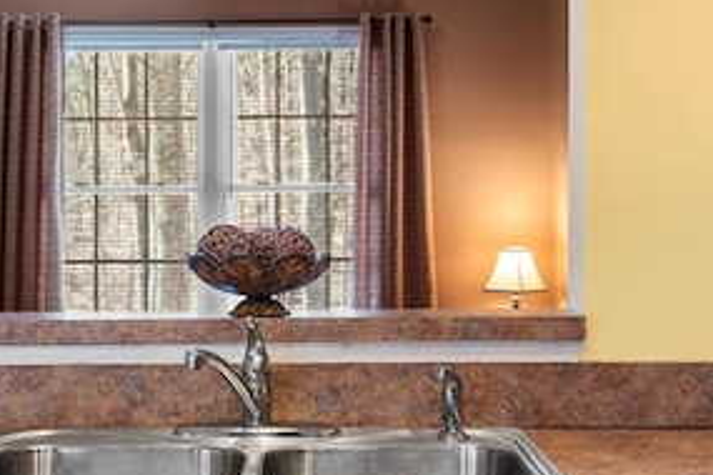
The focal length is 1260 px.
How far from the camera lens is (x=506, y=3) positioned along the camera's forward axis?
16.9ft

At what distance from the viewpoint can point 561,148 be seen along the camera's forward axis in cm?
503

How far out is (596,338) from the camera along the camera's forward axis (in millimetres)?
2047

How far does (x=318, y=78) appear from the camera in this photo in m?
5.13

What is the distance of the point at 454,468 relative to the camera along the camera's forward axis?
1895 mm

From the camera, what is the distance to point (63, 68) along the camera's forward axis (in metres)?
4.98

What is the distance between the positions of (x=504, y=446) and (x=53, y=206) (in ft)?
11.2

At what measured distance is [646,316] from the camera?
2056 mm

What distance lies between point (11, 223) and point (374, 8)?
1.70 m

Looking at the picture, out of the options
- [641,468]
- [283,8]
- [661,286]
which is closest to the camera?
[641,468]

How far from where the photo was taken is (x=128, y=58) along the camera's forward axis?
5069 mm

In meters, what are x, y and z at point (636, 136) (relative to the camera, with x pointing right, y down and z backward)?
(0.44, -0.16, -2.04)

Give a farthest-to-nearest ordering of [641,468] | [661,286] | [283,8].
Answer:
[283,8], [661,286], [641,468]

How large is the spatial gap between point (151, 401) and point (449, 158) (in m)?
3.33

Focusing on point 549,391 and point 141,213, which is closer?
point 549,391

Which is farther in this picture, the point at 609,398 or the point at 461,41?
the point at 461,41

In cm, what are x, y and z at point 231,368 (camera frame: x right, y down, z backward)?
(-19, 20, -188)

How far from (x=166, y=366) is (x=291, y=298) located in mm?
3321

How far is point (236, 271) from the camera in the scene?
1953mm

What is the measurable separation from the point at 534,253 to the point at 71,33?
2.08 m

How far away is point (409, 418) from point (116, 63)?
3396 millimetres

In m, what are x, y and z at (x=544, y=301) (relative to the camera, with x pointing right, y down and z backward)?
(0.75, 0.25, -5.20)

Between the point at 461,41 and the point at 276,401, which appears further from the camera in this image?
the point at 461,41
